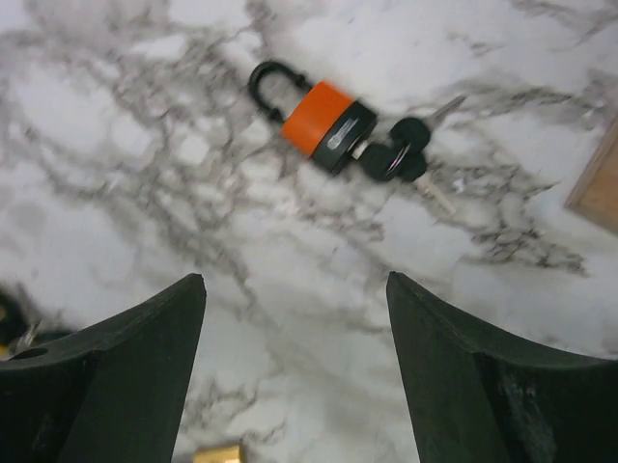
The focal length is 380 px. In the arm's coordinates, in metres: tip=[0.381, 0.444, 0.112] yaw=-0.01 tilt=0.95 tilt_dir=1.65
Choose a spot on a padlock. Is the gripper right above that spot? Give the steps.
Padlock: pixel (329, 122)
Going straight down, the gripper lands at: (319, 274)
Error right in the picture ≈ 0.010 m
Error up in the picture ≈ 0.088 m
Picture right, in the arm's axes = (cos(yaw), sin(yaw)) = (cos(-0.01), sin(-0.01)) = (1.000, -0.010)
Picture up, in the arm's axes = (-sin(yaw), cos(yaw)) = (0.010, 1.000)
Move = error right × picture right + error up × picture up = 0.010 × (1.000, -0.010) + 0.088 × (0.010, 1.000) = (0.011, 0.088) m
Target = tip + move = (0.381, 0.444) + (0.011, 0.088) = (0.392, 0.532) m
Distance to move = √(0.011² + 0.088²) = 0.089 m
Lined up (within 0.02 m)? 0.089 ≥ 0.02, so no
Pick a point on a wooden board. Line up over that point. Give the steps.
Wooden board: pixel (593, 198)
Going straight down, the gripper lands at: (319, 274)
Error right in the picture ≈ 0.158 m
Error up in the picture ≈ 0.042 m
Picture right, in the arm's axes = (cos(yaw), sin(yaw)) = (cos(-0.01), sin(-0.01)) = (1.000, -0.010)
Picture up, in the arm's axes = (-sin(yaw), cos(yaw)) = (0.010, 1.000)
Move = error right × picture right + error up × picture up = 0.158 × (1.000, -0.010) + 0.042 × (0.010, 1.000) = (0.158, 0.040) m
Target = tip + move = (0.381, 0.444) + (0.158, 0.040) = (0.539, 0.484) m
Distance to move = √(0.158² + 0.040²) = 0.163 m
Lined up already (within 0.02 m)? 0.163 ≥ 0.02, so no
